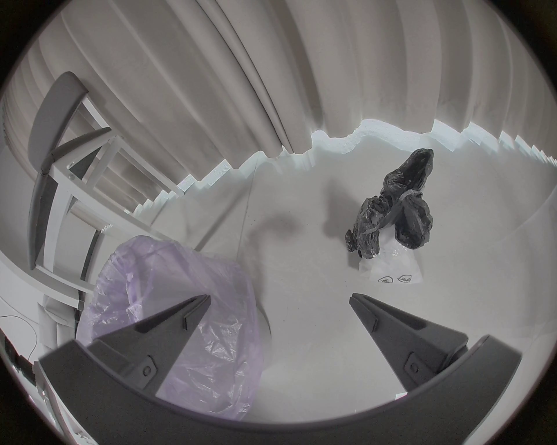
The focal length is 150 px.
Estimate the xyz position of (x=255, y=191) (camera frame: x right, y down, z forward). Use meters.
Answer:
(-0.067, -0.096, 0.445)

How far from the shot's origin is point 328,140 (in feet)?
1.44

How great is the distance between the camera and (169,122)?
379mm

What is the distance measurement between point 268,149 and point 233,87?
0.653ft

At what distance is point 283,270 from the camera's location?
299 millimetres

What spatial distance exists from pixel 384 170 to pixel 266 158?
0.38 m

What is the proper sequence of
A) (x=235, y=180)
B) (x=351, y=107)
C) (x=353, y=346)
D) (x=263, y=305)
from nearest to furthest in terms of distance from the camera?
(x=353, y=346), (x=263, y=305), (x=351, y=107), (x=235, y=180)

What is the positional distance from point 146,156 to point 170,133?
21.8 centimetres

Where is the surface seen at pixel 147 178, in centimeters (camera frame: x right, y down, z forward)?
(-68.1, -23.2, 61.6)

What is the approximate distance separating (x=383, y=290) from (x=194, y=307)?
0.897 ft

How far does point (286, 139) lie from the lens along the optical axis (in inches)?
15.05

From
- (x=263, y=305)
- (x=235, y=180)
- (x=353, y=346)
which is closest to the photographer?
(x=353, y=346)

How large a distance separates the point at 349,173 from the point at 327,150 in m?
0.13

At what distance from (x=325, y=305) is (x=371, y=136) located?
1.616ft

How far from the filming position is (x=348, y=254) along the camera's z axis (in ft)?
0.87

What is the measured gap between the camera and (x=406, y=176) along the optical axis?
12.1cm

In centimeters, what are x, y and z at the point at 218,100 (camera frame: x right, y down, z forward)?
(-17.0, -35.1, 33.9)

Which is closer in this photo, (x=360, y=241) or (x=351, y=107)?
(x=360, y=241)

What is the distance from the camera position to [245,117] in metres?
0.35

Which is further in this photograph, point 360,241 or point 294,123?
point 294,123

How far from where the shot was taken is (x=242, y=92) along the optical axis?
0.922 feet

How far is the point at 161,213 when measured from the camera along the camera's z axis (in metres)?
0.66

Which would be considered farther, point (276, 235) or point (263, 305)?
point (276, 235)
